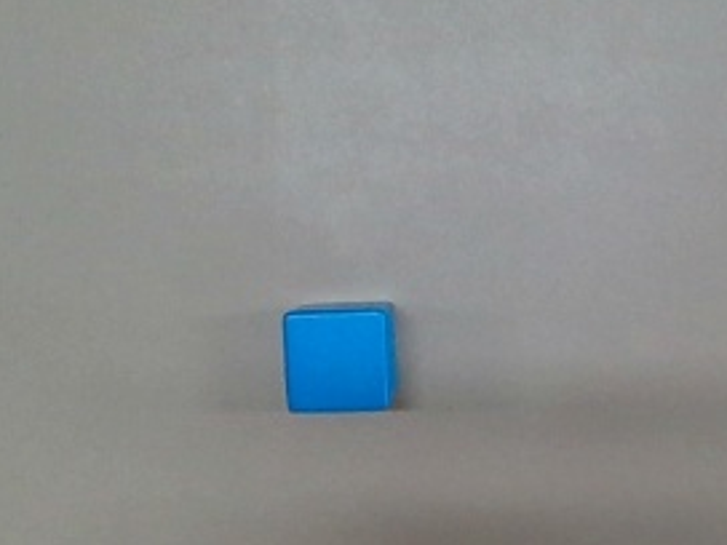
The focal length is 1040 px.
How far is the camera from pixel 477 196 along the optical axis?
1.755 ft

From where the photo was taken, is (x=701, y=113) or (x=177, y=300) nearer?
(x=701, y=113)

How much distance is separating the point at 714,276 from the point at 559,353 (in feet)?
0.295

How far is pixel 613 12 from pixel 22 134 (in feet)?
1.025

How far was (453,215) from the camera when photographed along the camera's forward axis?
53.7 centimetres

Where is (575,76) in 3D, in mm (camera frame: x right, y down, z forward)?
(109, -100, 525)

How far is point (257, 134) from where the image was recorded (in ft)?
1.796

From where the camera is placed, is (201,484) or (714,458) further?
(201,484)

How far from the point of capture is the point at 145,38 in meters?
0.552

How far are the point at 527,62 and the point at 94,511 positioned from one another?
0.332 metres

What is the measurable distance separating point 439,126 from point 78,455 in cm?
26.1

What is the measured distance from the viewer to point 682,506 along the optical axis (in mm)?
531

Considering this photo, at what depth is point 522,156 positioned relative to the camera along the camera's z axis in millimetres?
531

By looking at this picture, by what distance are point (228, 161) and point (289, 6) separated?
85 millimetres

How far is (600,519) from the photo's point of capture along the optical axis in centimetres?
53.7

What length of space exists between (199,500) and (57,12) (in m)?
0.266

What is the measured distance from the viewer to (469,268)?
53.8 cm

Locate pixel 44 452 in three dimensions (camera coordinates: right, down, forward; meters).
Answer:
(-0.171, 0.098, 0.572)

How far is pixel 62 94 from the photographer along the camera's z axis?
0.559 metres

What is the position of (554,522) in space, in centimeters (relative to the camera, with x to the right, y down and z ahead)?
(10.2, 13.3, 54.0)
